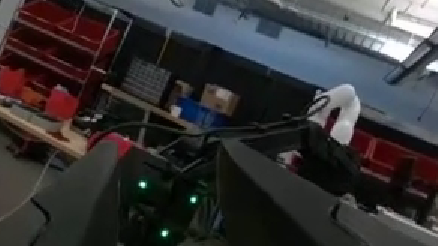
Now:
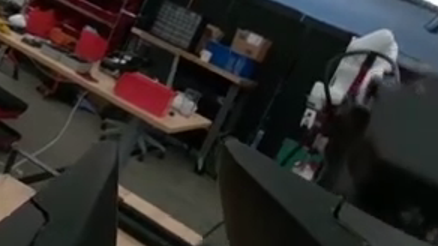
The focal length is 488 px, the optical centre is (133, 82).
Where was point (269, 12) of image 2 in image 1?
[236, 67]
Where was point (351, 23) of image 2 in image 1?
[315, 76]
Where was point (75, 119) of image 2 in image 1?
[46, 177]
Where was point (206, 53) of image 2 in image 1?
[176, 108]
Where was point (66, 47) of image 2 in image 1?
[37, 106]
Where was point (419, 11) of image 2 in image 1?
[378, 63]
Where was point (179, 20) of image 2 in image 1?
[149, 76]
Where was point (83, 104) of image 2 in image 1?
[54, 162]
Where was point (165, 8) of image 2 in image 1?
[135, 64]
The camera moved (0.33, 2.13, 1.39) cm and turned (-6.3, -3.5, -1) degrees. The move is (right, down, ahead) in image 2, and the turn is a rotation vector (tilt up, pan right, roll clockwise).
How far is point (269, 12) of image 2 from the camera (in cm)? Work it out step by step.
Same point in image 1: (236, 67)
Lens distortion: small
With the camera's turn undone = (236, 67) rotated by (6.3, 3.5, 1) degrees = (269, 14)
Shift in y = 14 - 12 = 2 px, too small to triangulate
Estimated depth ≈ 457.6 cm
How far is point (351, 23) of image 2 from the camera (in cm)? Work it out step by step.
Same point in image 1: (315, 76)
Lens distortion: small
With the camera's turn undone = (315, 76) rotated by (6.3, 3.5, 1) degrees = (352, 25)
Shift in y = 25 - 23 = 2 px, too small to triangulate
Estimated depth ≈ 463.6 cm
